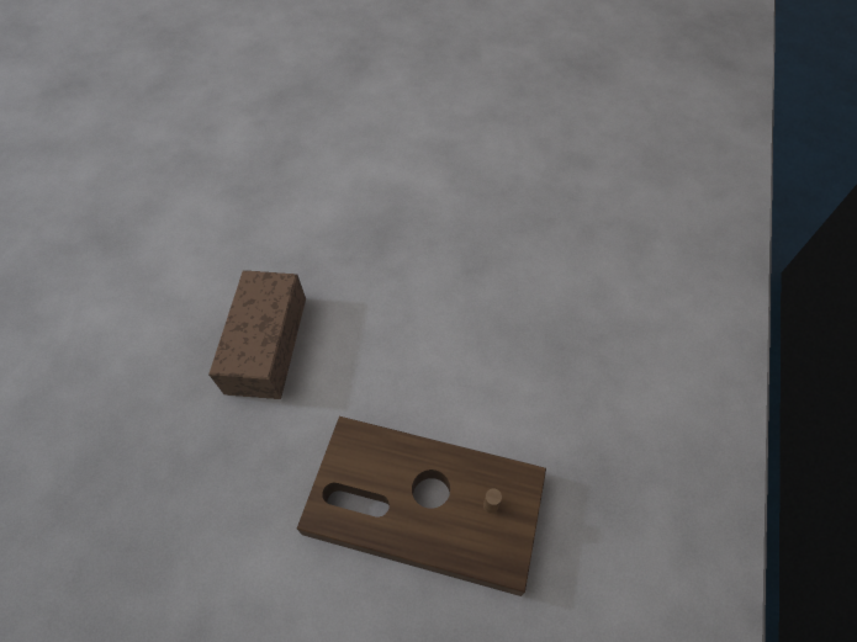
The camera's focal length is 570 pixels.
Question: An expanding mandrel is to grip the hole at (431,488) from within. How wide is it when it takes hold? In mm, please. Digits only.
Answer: 17

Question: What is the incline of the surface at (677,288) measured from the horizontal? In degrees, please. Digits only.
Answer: 0

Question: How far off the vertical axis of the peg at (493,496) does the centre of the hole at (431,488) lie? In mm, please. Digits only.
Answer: 28

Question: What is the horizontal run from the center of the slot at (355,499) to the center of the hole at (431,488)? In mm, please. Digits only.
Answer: 34

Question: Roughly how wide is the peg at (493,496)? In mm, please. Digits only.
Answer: 7

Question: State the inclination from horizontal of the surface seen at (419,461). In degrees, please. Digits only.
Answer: 0

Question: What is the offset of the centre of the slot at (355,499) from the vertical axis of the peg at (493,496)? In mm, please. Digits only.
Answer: 60

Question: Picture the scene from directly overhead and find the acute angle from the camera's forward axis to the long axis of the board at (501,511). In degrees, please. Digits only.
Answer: 73

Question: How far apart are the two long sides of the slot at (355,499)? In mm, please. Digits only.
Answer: 10

